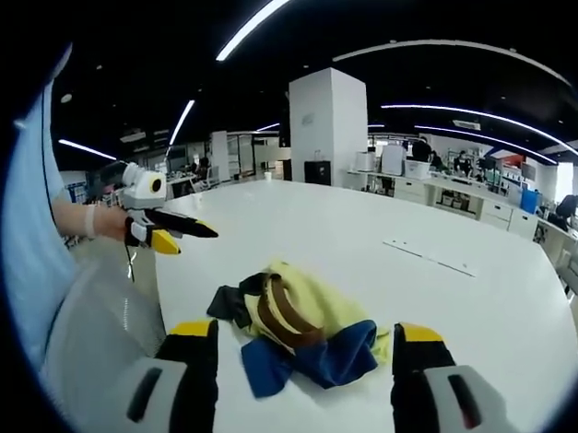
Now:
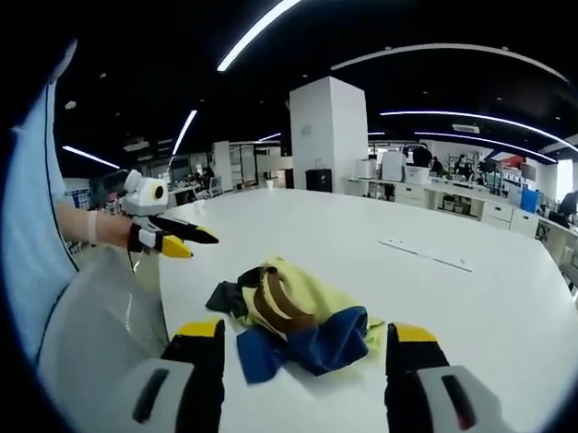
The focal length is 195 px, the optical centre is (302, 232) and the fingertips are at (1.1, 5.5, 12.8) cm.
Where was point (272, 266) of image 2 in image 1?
[276, 273]
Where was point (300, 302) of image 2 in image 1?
[306, 314]
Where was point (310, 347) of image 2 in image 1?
[319, 363]
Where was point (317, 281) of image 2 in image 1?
[324, 289]
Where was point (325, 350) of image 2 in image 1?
[335, 365]
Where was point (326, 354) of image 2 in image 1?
[335, 369]
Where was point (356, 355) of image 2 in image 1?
[364, 369]
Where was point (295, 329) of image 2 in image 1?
[303, 343]
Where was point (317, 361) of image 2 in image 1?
[327, 376]
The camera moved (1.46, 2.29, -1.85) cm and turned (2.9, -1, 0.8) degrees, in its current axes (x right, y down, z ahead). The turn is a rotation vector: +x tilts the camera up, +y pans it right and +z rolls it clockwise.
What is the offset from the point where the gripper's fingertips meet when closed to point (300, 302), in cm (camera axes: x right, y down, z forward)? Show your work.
Match in image 1: (306, 314)
Lens distortion: small
Without the rotation = (306, 314) rotated by (-2.9, 1, -0.8) degrees = (311, 326)
Shift in y = 326 - 302 = 24 px
Pixels from centre = 326 - 232 = 94 px
Depth = (focal length × move down - pixels from centre × move ahead) / shift = (195 × 2.29 - 94 × (-1.85)) / 24 = (446.55 - (-173.9)) / 24 = 620.45 / 24 = 25.9 cm
Right of the camera ≈ -0.3 cm
Down from the camera ≈ 9.8 cm
From the fingertips = (right, down, depth) - fingertips = (-0.3, 9.8, 25.9) - (1.1, 5.5, 12.8) = (-1.4, 4.3, 13.1) cm
Between the fingers? no
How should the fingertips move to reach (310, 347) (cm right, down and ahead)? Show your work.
Match in image 1: (319, 363)
Lens distortion: too large to triangulate
Depth by eye ≈ 18.6 cm
Right of the camera ≈ 0.8 cm
Down from the camera ≈ 12.6 cm
From the fingertips = (right, down, depth) - fingertips = (0.8, 12.6, 18.6) - (1.1, 5.5, 12.8) = (-0.3, 7.1, 5.8) cm
Between the fingers? no
